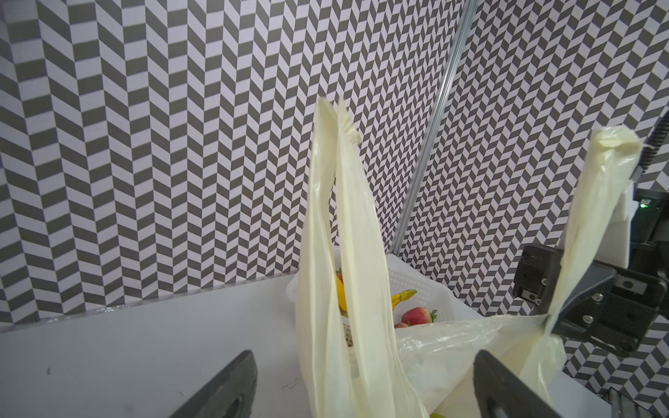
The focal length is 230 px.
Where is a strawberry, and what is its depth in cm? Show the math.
Pixel: (416, 317)
Edge pixels: (402, 318), (435, 313)
Size in pixels = √((435 - 402)² + (318 - 313)²) = 33 px
True size ≈ 8.4 cm
Depth = focal length × true size / size in pixels = 230 × 8.4 / 33 = 58.5 cm
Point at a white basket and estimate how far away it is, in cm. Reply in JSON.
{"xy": [435, 296], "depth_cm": 60.3}
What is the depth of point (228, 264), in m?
0.58
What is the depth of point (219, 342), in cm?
43.0
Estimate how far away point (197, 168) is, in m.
0.47
